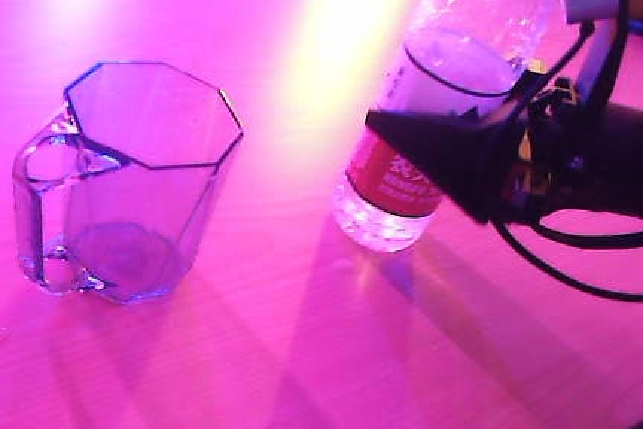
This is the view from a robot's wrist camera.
Numbering the items starting from the image's right edge, which gets number 1, the bottle located at (480,18) or the mug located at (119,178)?
Options: the bottle | the mug
=> the bottle
Does a band rising from the image's bottom edge touch the bottle located at (480,18) before it touches the mug?
Options: no | yes
=> no
If I flick the bottle located at (480,18) sideways toward whichever left-or-right border of the image is closest, does it go left or right?
Options: right | left
=> right
After exchanging the two side halves of this picture, would the right half contain the mug?
Options: no | yes
=> yes
